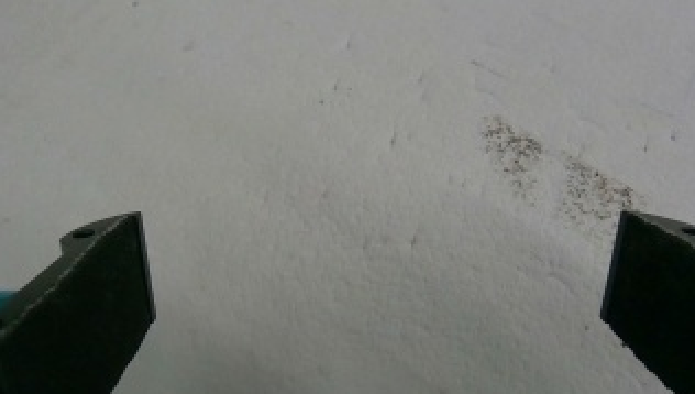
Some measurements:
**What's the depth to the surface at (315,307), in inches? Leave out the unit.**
5.0

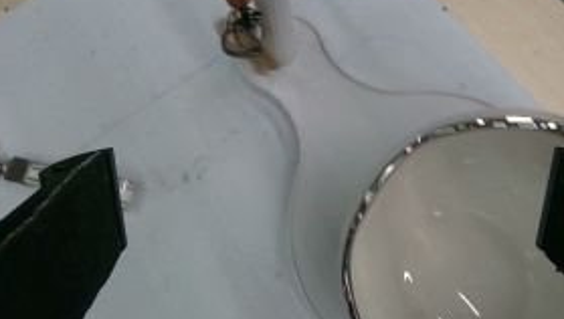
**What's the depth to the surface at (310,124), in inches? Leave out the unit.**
10.7

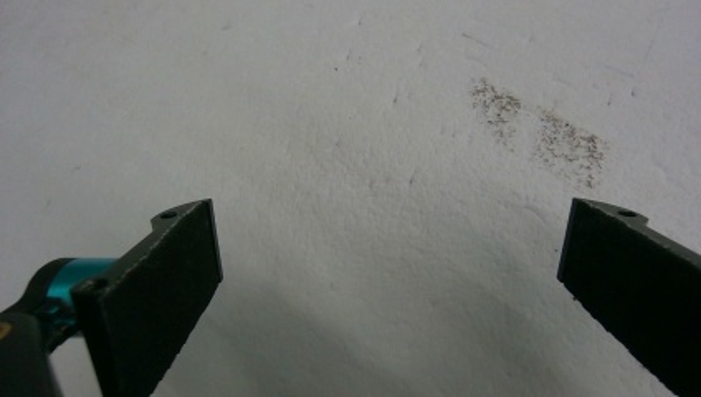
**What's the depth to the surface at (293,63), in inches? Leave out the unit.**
5.7

